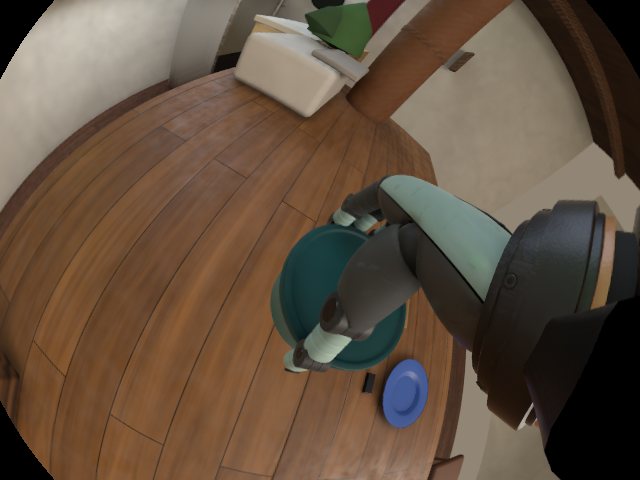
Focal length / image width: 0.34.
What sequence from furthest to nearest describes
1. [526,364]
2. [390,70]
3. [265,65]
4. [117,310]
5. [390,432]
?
[390,70], [265,65], [390,432], [117,310], [526,364]

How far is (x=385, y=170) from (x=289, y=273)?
0.861 metres

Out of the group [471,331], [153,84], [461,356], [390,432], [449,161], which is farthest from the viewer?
[449,161]

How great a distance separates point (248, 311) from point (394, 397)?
40.7cm

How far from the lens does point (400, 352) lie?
1.594 feet

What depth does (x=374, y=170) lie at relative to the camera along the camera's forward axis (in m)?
0.816

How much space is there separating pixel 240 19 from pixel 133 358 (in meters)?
2.332

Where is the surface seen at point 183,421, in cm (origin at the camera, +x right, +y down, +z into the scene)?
(-21.7, 28.8, 20.5)

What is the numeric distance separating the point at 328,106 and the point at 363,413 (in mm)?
1164

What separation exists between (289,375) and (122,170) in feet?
1.795

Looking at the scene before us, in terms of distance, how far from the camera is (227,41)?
1227mm

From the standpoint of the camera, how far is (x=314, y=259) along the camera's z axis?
149 mm

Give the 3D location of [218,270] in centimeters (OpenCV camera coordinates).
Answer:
(-18.4, 5.5, 35.9)

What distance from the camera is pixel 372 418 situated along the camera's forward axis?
14.26 inches

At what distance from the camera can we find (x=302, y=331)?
0.120 m

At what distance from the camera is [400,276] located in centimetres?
7.2

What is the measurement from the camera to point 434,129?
230.7 centimetres

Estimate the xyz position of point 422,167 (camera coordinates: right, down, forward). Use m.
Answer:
(0.644, -0.456, 1.199)

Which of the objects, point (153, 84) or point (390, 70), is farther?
point (153, 84)

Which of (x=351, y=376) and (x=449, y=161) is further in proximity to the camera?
(x=449, y=161)

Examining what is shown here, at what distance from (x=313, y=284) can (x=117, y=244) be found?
0.382 meters

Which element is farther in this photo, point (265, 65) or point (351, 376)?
point (265, 65)

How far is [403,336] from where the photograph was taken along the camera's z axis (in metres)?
0.515
